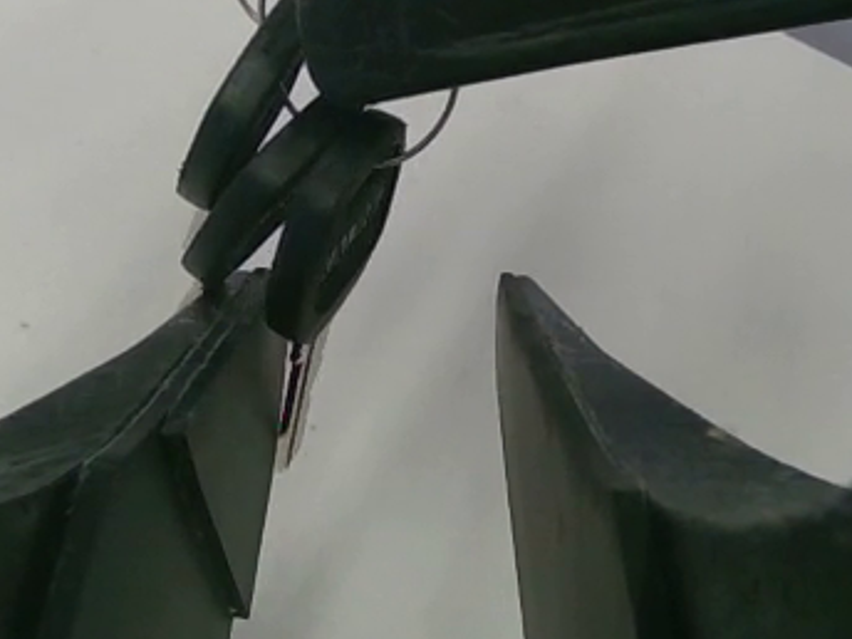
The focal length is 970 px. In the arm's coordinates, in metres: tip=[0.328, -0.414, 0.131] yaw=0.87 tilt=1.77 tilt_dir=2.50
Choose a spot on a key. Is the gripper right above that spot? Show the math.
Key: at (243, 110)
Where the gripper would land: (255, 631)
Offset right in the picture ≈ -0.026 m
Offset up in the picture ≈ -0.009 m (as if seen from straight overhead; perspective puts the point's pixel above the landing spot)
Picture right, in the arm's axes = (cos(yaw), sin(yaw)) = (cos(0.87), sin(0.87)) = (0.645, 0.764)
Picture up, in the arm's axes = (-sin(yaw), cos(yaw)) = (-0.764, 0.645)
Move = offset right * picture right + offset up * picture up = -0.026 * (0.645, 0.764) + (-0.009) * (-0.764, 0.645) = (-0.010, -0.026) m
Goal = tip + move = (0.328, -0.414) + (-0.010, -0.026) = (0.318, -0.440) m
Length of the move = sqrt((-0.010)^2 + (-0.026)^2) = 0.028 m
Lined up (within 0.02 m)? 0.028 >= 0.02, so no
